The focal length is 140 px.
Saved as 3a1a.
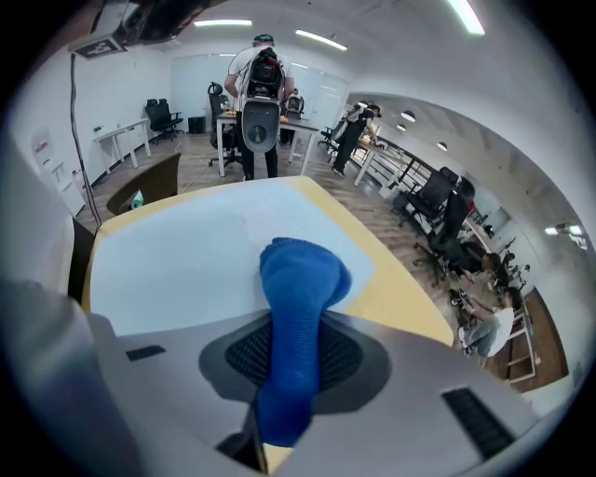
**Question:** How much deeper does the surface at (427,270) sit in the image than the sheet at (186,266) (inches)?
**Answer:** 50.7 inches

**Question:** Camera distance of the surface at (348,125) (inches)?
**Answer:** 77.2 inches

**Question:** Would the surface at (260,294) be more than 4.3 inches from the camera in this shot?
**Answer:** yes

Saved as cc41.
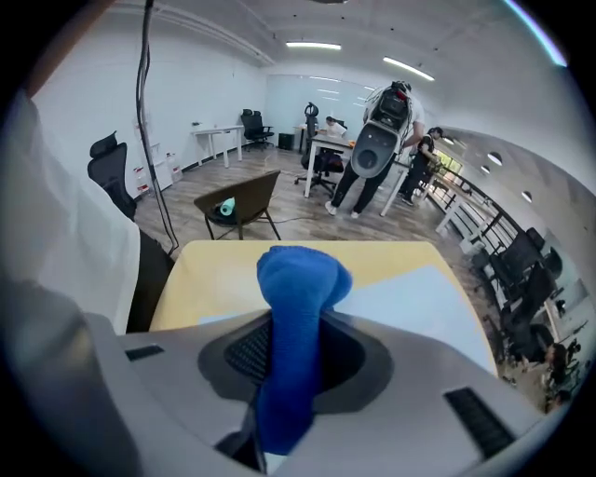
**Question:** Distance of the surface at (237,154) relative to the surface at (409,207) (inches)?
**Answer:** 166.9 inches

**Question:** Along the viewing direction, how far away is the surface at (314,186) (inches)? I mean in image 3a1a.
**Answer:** 16.9 inches

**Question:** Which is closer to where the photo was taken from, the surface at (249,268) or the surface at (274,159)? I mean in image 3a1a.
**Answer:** the surface at (249,268)

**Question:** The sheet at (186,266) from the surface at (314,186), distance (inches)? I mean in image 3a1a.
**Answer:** 15.6 inches

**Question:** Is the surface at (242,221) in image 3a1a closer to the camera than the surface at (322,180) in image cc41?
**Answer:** yes

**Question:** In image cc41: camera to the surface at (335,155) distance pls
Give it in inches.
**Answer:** 65.4 inches

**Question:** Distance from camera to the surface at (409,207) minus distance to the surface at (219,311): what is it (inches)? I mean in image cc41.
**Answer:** 83.4 inches

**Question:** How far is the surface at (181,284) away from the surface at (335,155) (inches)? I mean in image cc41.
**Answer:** 78.4 inches

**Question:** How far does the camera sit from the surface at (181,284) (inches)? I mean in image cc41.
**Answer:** 7.3 inches

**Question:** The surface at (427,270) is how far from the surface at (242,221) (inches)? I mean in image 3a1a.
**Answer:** 86.9 inches

